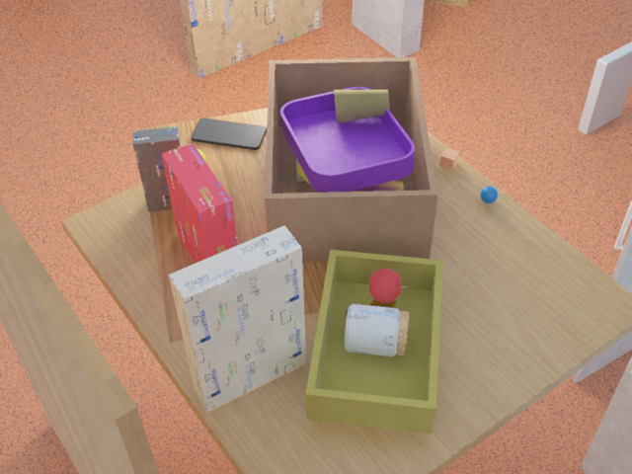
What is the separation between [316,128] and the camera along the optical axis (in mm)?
1650

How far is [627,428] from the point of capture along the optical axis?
1702 mm

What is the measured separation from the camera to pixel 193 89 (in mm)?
2924

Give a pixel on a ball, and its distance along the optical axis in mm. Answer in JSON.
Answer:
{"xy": [489, 195], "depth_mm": 1639}

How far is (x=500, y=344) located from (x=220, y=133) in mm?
758

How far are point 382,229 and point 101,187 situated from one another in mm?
1355

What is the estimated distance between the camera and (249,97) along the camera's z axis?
2890 millimetres

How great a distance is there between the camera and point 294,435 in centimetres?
132.4

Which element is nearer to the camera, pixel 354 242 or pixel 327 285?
pixel 327 285

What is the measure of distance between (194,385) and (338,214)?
385 millimetres

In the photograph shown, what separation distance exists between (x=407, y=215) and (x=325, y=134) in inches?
10.42

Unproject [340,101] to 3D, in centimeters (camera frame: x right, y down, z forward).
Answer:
(4.6, -26.1, 160.6)

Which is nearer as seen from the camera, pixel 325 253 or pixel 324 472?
pixel 324 472

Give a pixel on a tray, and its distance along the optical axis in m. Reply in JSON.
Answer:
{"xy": [345, 145], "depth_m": 1.599}

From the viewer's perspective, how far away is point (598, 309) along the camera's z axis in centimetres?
148.4

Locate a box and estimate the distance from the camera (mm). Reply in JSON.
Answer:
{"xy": [198, 203], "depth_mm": 1380}

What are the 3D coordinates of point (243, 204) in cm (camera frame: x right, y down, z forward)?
(-14.5, -6.4, 167.1)

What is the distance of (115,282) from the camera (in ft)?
5.052

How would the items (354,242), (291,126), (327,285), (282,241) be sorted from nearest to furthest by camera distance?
(282,241), (327,285), (354,242), (291,126)

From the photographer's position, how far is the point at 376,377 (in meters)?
1.390

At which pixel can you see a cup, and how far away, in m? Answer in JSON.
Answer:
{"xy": [359, 104], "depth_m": 1.607}
